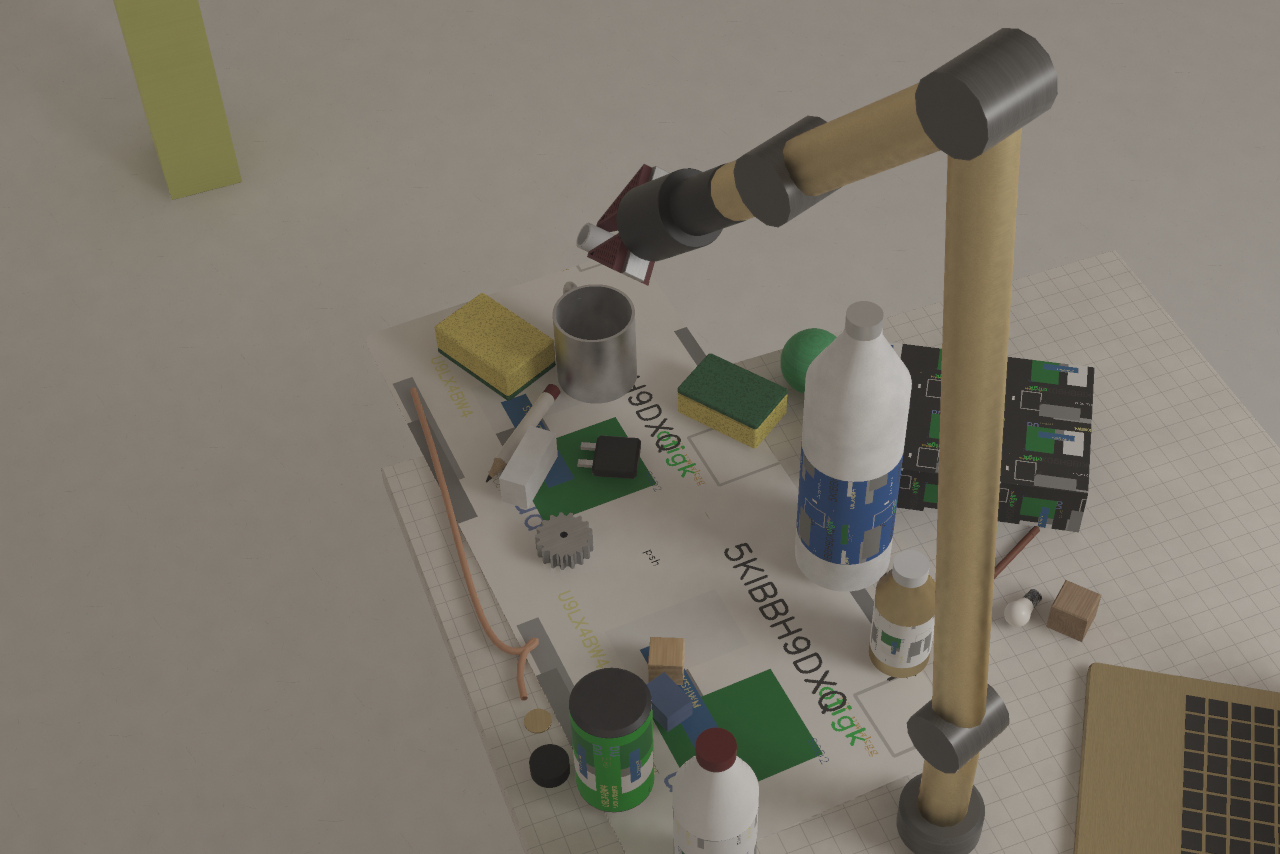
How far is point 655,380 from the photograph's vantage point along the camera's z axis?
185.4 centimetres

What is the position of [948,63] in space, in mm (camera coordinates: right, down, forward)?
(166, -196, 990)

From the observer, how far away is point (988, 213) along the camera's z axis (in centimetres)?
103.8

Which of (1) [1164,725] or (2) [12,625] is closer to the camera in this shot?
(1) [1164,725]

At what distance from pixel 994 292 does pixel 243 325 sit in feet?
7.14

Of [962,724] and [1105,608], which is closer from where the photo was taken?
[962,724]

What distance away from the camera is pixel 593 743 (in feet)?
4.75

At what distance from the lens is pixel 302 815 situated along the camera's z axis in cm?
244.7

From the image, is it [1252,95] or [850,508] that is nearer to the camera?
[850,508]

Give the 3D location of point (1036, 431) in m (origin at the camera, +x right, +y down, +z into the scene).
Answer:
(0.372, 0.004, 1.722)

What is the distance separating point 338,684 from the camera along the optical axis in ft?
8.48

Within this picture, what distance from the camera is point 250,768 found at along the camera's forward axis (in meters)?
2.50

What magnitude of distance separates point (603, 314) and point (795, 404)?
0.21 metres

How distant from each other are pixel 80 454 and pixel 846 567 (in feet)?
5.38

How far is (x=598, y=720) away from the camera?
4.731ft

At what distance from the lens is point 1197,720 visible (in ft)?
5.11

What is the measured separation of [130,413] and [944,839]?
1.85 m
